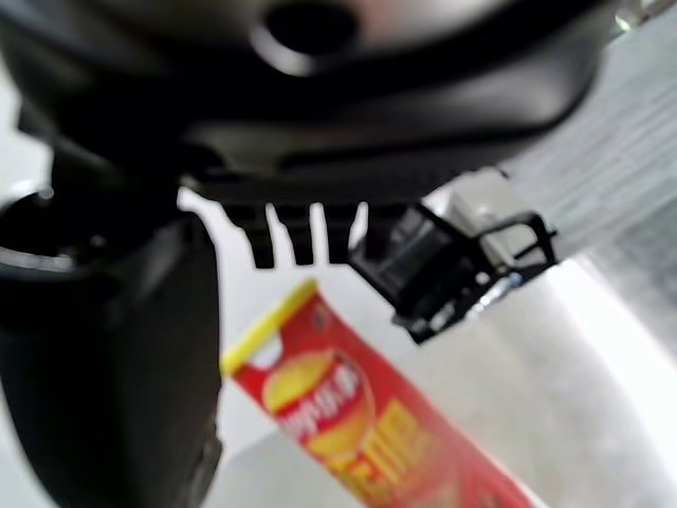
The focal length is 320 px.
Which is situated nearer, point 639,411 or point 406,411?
point 406,411

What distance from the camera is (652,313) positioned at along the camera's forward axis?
238 mm

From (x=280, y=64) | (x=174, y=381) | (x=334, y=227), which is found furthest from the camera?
(x=334, y=227)

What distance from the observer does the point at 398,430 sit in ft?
0.42

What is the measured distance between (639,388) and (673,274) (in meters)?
0.11

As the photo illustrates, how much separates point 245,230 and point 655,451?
9.58 inches

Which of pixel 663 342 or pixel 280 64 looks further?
pixel 663 342

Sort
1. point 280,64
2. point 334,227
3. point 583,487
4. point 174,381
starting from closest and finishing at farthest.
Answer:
point 280,64, point 174,381, point 334,227, point 583,487

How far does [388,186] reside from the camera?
0.224 feet

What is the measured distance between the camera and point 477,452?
0.444ft

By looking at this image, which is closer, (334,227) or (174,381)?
(174,381)

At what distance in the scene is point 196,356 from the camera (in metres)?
0.07

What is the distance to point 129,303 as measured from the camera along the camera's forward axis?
0.170 ft

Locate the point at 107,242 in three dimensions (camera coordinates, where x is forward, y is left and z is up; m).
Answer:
(0.051, 0.037, 0.003)

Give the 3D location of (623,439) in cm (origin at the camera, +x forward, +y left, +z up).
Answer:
(19.0, -17.2, -10.5)

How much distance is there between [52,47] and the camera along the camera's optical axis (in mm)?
41

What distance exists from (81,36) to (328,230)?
0.09m

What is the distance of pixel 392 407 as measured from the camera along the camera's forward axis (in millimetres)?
131

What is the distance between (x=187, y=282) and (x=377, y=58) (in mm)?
52

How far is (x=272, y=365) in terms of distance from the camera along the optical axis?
5.18 inches

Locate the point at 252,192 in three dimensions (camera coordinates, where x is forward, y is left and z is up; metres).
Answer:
(0.068, 0.018, 0.016)

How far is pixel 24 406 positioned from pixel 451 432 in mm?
138

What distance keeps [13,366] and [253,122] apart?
52mm
